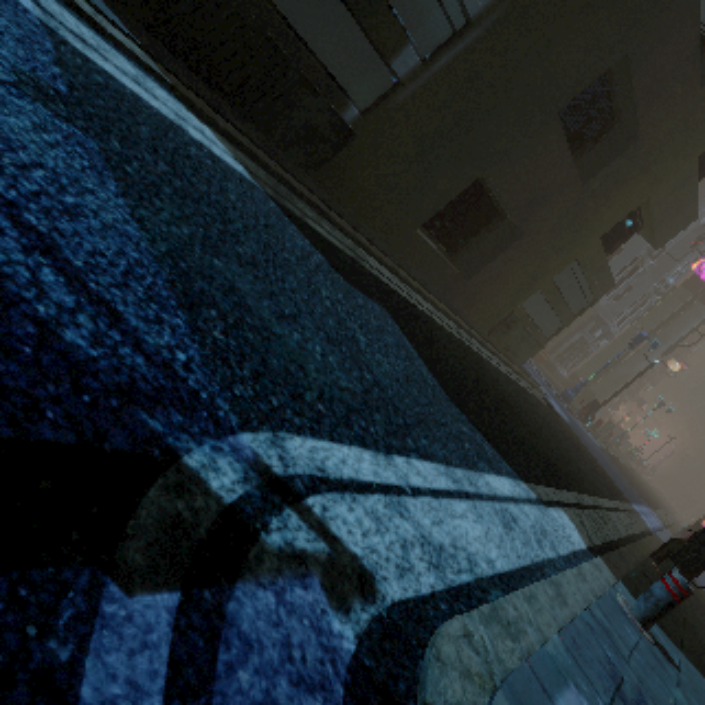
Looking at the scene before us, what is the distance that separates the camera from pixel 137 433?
205 centimetres

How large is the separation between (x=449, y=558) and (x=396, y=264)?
7256 mm

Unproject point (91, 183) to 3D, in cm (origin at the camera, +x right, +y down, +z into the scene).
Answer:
(-107, -71, 291)

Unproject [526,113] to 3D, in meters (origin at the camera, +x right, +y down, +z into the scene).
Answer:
(2.71, -3.73, 10.27)

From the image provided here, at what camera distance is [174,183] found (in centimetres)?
388

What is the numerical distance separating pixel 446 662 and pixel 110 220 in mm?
2059

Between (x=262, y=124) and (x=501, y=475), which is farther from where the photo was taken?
(x=262, y=124)

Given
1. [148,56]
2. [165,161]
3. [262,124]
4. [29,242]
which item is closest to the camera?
[29,242]

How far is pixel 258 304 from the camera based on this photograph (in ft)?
12.1

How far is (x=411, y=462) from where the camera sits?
4119mm

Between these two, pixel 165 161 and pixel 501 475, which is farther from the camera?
pixel 501 475

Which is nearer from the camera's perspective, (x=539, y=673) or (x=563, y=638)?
(x=539, y=673)

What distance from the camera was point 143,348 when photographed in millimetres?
2384

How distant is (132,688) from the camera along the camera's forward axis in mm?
1504

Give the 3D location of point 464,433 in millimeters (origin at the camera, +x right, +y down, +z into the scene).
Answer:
(952, 630, 6010)

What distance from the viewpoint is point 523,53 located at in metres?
9.07

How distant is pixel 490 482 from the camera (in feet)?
18.3

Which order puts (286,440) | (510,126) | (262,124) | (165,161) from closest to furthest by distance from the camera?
(286,440) → (165,161) → (262,124) → (510,126)

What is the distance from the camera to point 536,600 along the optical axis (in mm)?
4275

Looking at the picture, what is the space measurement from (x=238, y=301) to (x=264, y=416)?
2.68 ft

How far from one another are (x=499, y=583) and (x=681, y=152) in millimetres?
13681

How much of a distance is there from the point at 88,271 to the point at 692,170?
16717 mm

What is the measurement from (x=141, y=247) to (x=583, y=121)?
38.5 ft
